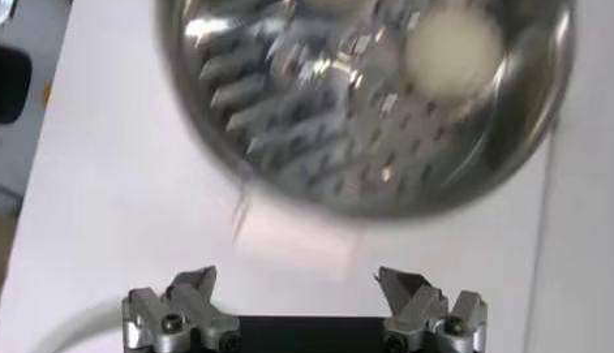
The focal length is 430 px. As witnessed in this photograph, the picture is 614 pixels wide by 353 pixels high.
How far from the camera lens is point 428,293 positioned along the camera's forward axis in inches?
7.22

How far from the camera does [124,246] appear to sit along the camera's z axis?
44.8 centimetres

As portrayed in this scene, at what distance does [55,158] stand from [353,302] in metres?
0.367

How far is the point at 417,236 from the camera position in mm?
511

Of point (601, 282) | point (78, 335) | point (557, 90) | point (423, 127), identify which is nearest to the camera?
point (557, 90)

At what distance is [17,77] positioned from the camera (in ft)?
2.845

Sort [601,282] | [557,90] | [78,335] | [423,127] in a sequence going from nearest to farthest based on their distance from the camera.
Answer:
[557,90]
[423,127]
[78,335]
[601,282]

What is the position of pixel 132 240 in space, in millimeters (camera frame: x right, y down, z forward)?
(-189, 69, 450)

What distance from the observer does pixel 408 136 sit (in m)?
0.362

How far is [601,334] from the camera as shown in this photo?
0.485 meters

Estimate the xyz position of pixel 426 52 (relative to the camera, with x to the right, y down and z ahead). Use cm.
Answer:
(9.4, -9.7, 34.1)

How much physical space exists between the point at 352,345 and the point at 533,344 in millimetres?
465

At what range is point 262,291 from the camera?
47.4cm

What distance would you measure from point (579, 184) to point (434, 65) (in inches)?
11.38

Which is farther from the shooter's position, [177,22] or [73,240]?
[73,240]

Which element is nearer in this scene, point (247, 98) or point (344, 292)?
point (247, 98)

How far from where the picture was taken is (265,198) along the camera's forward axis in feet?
0.902

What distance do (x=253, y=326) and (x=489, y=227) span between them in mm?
435

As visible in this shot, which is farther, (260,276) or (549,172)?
(549,172)

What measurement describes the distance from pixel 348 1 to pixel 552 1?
0.149 m

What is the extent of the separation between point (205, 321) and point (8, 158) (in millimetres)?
945

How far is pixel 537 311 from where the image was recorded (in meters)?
0.520

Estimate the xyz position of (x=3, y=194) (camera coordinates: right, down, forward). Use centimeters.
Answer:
(-66.0, 4.0, 87.8)
